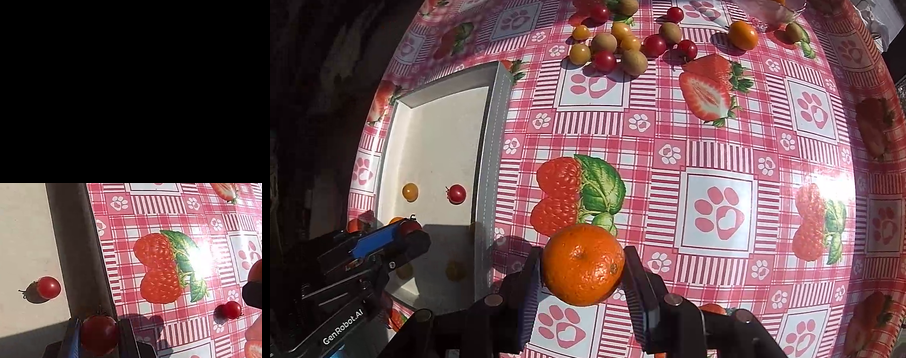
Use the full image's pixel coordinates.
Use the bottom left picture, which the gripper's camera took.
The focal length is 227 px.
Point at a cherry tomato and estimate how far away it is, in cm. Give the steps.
Position in the image: (99, 334)
Edge pixels: (98, 314), (100, 356)
Size in the image = √((100 - 98)² + (356 - 314)²) = 42 px
Real size ≈ 2.2 cm
Depth = focal length × real size / size in the image = 227 × 2.2 / 42 = 11.9 cm
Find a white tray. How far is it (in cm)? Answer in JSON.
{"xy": [6, 236], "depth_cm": 21.3}
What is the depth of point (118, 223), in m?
0.239
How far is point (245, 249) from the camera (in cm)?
26.3
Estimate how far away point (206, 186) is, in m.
0.277
